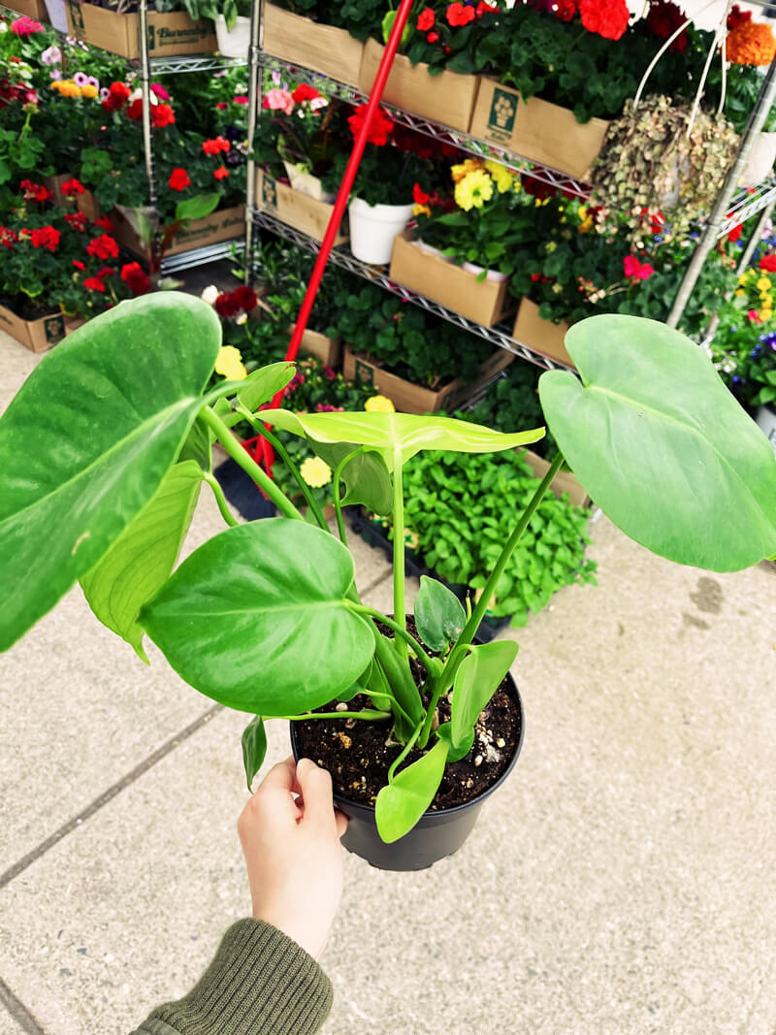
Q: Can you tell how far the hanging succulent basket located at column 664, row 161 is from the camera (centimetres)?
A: 166.0 centimetres.
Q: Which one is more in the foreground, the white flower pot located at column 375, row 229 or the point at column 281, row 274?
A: The white flower pot located at column 375, row 229.
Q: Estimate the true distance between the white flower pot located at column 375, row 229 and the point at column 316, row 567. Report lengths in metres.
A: 1.401 metres.
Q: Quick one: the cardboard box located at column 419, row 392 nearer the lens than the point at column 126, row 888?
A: No.
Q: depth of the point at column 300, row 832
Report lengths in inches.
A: 44.2 inches.
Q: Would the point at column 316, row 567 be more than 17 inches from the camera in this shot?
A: Yes.
